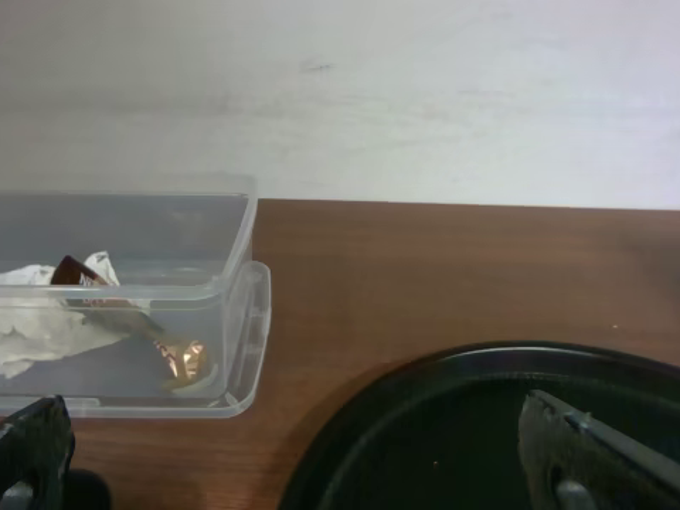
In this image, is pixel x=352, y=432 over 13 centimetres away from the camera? yes
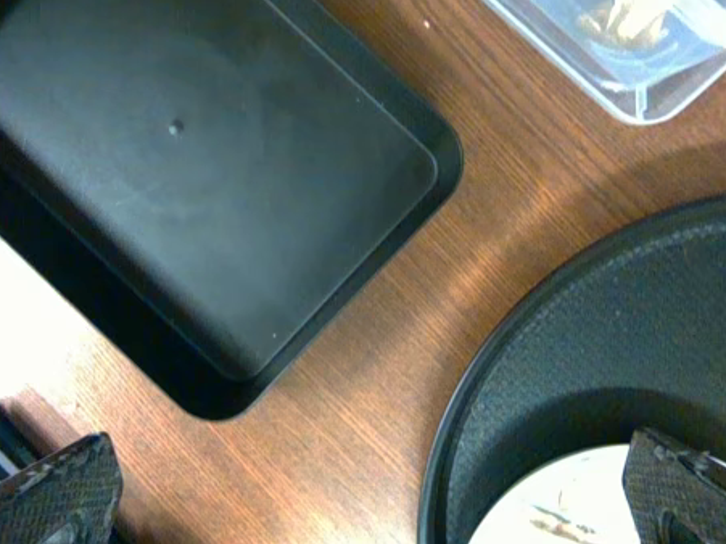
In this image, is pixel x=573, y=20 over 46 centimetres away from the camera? no
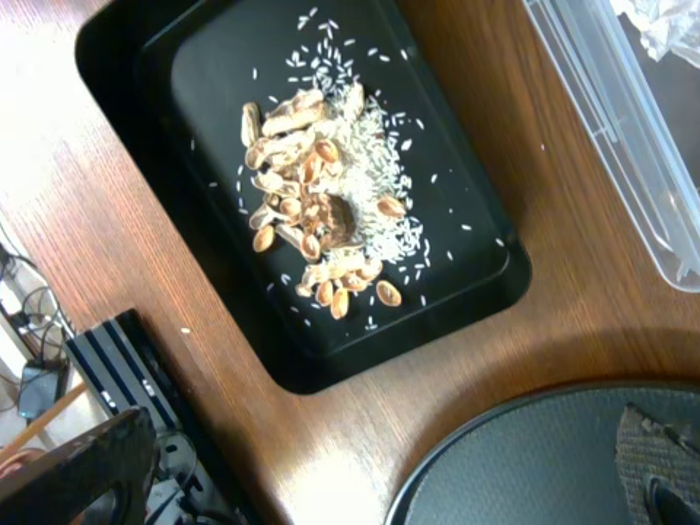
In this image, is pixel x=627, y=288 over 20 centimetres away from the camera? yes
